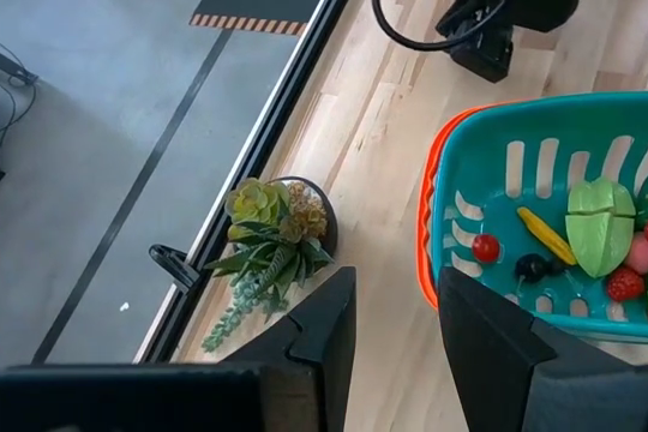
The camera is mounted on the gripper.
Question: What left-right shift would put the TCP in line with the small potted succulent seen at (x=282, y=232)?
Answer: Left: 7.7 cm

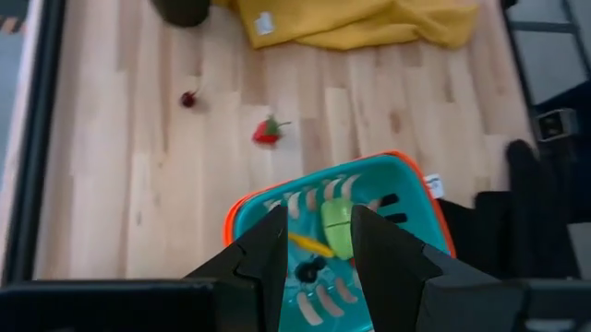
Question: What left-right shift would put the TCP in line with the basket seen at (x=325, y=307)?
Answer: Right: 2.3 cm

